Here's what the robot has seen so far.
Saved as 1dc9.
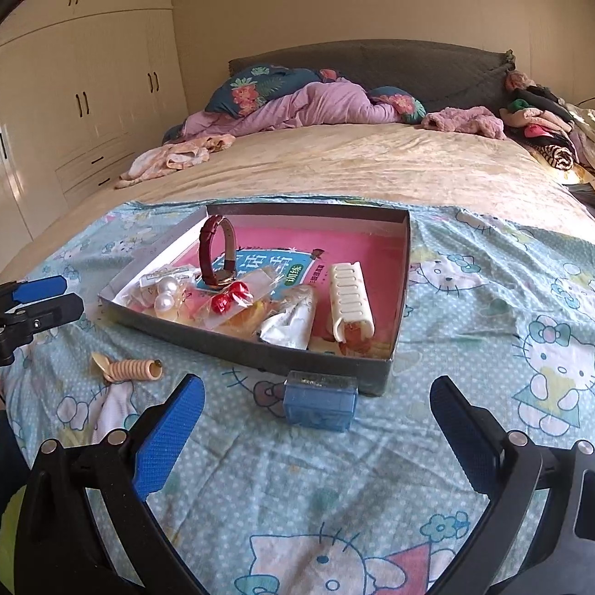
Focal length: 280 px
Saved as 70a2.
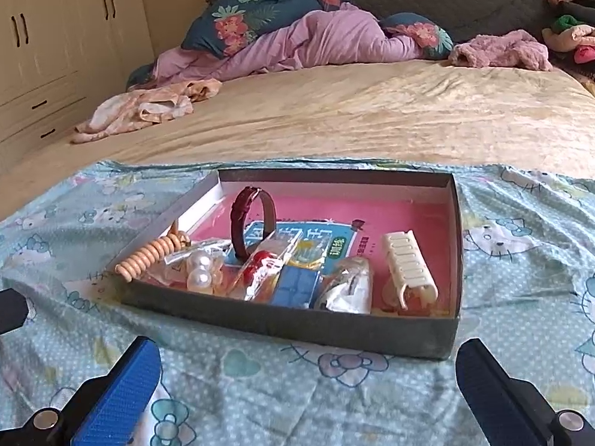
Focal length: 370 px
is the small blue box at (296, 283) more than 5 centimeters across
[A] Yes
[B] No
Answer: B
